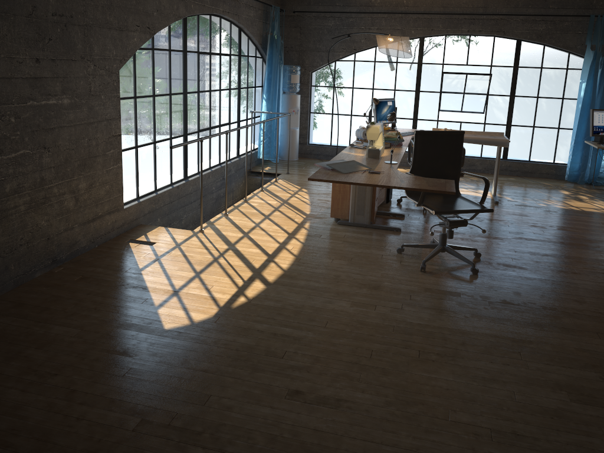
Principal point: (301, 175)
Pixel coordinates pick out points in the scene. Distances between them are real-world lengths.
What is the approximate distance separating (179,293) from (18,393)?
118 centimetres

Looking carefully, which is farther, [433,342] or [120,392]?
[433,342]

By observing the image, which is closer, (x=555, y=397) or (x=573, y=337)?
(x=555, y=397)

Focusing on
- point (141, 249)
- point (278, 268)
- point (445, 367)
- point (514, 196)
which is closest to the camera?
point (445, 367)

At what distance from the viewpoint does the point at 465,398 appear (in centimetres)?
241

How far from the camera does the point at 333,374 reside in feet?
8.38

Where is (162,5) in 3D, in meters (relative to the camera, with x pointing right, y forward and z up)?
(-1.28, 4.78, 1.57)

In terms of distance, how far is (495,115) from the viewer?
1824 cm

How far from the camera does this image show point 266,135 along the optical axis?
752 centimetres

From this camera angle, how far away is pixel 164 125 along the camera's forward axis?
30.6 metres

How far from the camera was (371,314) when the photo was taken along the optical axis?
126 inches

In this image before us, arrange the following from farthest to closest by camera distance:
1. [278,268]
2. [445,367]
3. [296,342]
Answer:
[278,268] → [296,342] → [445,367]

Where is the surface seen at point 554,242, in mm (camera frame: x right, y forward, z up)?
(2286, 4710, -604)

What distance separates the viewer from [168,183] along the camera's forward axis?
24.2 metres

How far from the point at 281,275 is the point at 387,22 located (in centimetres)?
523

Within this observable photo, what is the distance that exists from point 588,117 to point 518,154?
400 inches

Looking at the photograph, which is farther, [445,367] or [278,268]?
[278,268]

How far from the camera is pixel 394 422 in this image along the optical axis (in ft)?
7.31

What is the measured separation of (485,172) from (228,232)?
472 cm

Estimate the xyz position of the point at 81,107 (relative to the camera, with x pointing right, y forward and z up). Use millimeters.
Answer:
(-1622, 3823, 506)

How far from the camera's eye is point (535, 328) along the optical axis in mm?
3100

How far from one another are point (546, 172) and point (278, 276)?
546 cm

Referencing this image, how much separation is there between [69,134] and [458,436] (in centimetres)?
312
